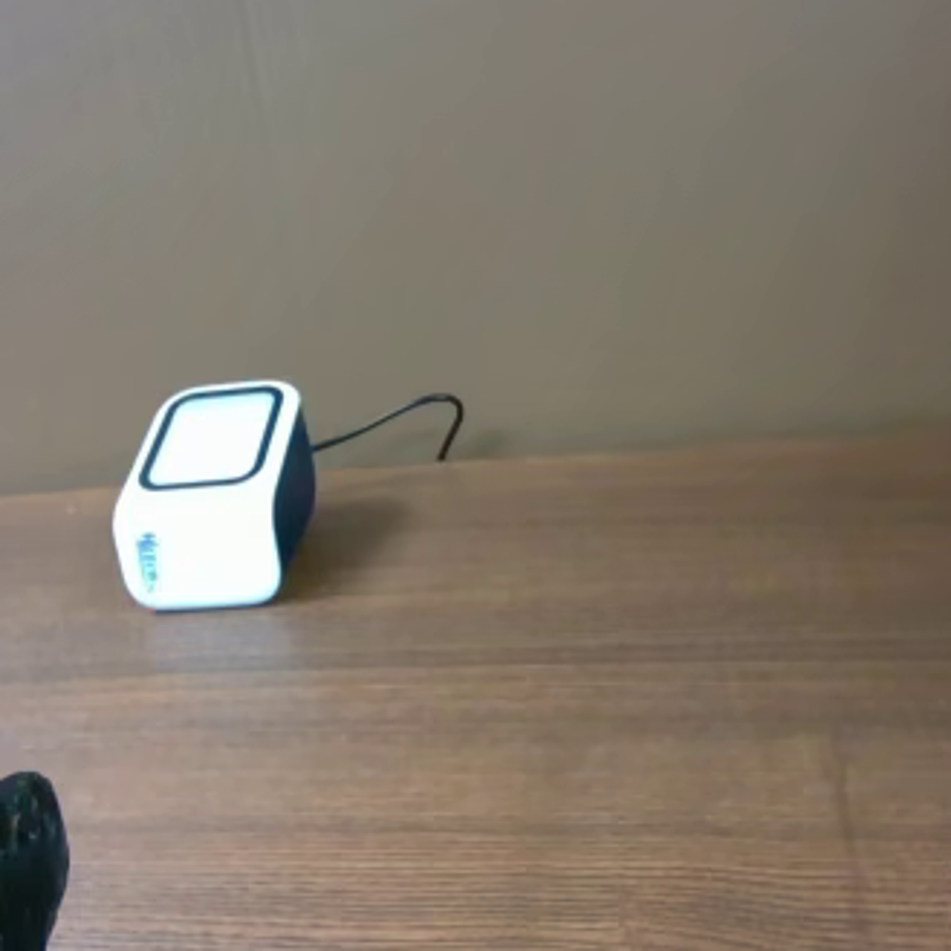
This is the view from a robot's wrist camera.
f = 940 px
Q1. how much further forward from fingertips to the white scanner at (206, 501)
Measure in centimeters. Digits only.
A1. 36.8

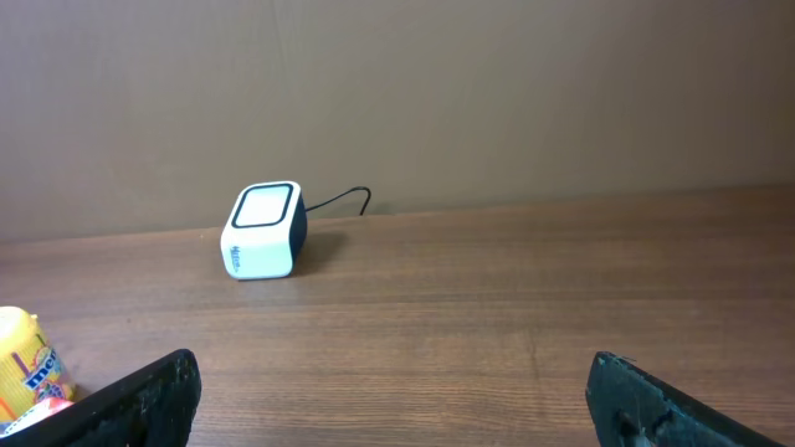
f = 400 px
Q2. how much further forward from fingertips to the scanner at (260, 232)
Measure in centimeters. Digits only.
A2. 36.8

